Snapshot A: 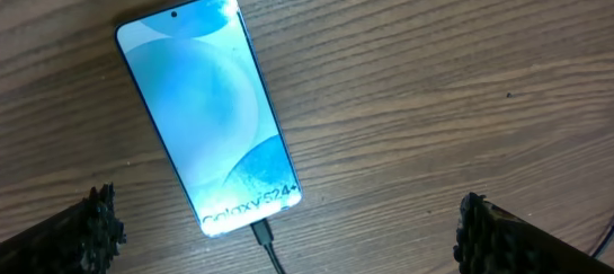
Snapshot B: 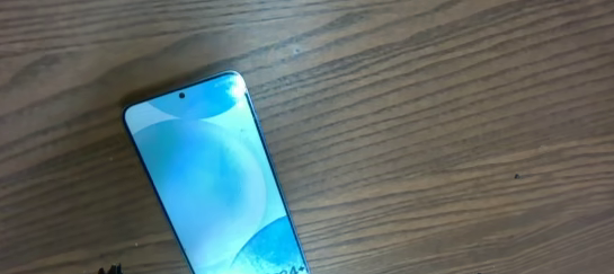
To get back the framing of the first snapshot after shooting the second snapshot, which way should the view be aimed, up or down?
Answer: down
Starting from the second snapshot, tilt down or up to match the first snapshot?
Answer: down
